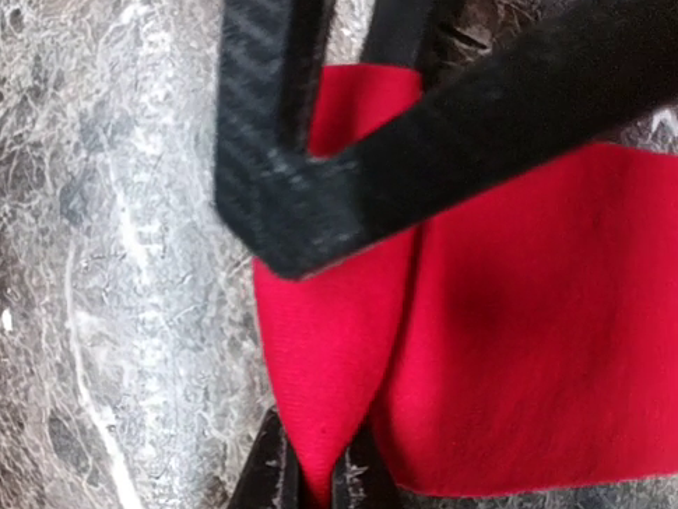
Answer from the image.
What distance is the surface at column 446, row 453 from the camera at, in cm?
8.9 cm, roughly.
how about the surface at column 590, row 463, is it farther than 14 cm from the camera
No
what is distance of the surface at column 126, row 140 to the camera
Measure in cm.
Maybe 9.4 cm.
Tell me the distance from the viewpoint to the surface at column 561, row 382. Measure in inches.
Somewhere near 3.6 in.
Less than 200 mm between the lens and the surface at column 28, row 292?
Yes
